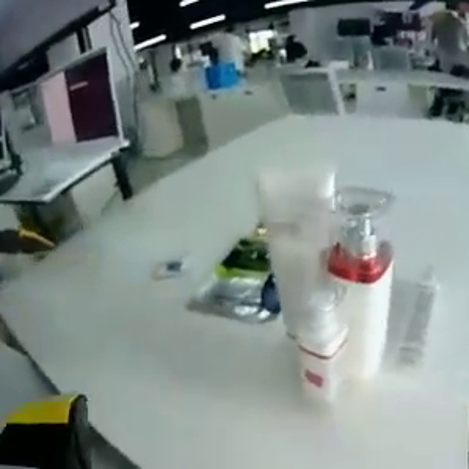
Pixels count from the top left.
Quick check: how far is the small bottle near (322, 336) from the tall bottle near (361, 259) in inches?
~2.1 in
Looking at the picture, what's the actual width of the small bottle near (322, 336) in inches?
~1.2 in
